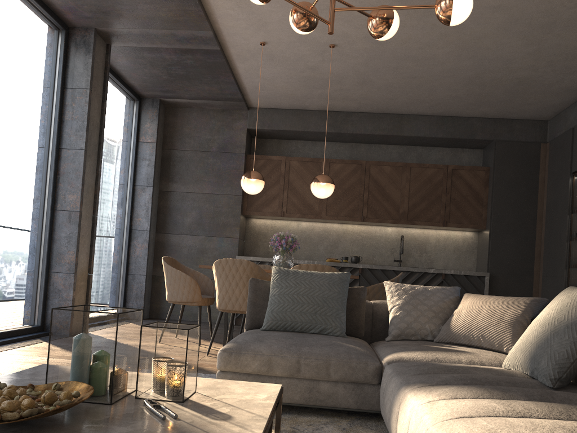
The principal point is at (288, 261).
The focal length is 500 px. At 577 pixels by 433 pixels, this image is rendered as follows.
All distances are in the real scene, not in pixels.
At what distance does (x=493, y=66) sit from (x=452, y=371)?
427 centimetres

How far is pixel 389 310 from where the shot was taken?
3.25 metres

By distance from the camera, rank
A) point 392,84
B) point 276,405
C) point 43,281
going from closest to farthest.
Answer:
point 276,405 → point 43,281 → point 392,84

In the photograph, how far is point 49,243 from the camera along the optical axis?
478cm

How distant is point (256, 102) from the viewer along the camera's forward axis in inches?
267

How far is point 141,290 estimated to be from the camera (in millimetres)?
6685

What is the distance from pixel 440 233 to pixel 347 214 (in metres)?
1.42

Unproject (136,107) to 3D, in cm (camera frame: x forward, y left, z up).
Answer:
(671, 205, 209)

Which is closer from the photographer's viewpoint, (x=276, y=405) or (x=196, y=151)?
(x=276, y=405)

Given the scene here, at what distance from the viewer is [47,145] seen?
470 centimetres

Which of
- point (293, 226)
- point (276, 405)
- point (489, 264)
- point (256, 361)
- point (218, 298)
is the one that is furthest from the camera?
point (293, 226)

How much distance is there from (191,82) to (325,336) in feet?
14.4

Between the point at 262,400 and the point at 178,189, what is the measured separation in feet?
19.1

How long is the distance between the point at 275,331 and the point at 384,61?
356 centimetres

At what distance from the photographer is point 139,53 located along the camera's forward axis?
5368mm

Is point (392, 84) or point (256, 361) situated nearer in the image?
point (256, 361)

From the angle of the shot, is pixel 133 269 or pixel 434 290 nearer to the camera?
pixel 434 290

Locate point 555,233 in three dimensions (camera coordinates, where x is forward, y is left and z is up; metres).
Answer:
(6.24, -3.35, 0.36)

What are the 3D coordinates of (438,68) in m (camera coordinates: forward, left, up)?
(5.34, -1.61, 2.08)

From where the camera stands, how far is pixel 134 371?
61.9 inches

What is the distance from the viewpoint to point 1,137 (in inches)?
160

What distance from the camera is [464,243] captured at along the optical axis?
7.19 meters

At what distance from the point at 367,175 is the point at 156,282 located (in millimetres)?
3321
